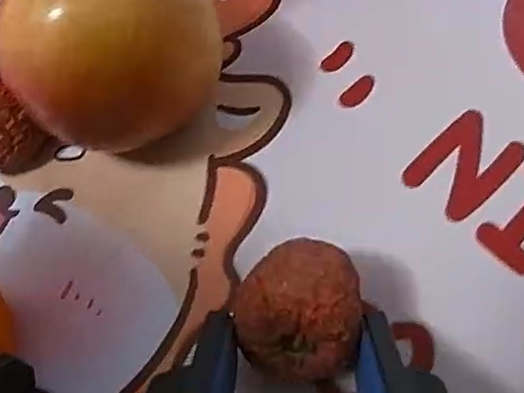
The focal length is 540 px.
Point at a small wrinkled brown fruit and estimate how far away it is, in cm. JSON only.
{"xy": [297, 311], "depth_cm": 10.6}
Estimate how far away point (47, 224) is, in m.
0.158
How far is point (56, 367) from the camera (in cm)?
13.8
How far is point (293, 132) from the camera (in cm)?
15.8
